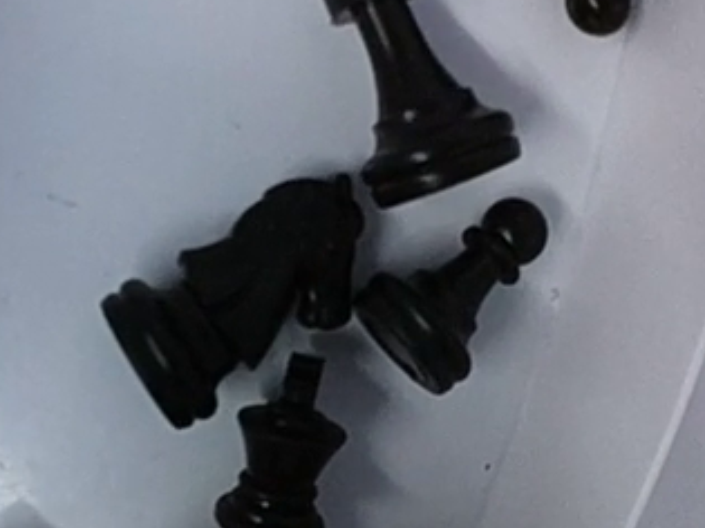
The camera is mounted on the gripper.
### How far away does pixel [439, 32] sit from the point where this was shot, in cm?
around 8.8cm

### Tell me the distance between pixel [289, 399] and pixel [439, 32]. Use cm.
around 4.7cm

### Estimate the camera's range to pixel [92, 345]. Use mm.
around 90mm

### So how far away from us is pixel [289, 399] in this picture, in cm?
around 8.8cm

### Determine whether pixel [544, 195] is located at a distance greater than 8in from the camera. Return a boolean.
false

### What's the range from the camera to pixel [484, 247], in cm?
around 8.8cm

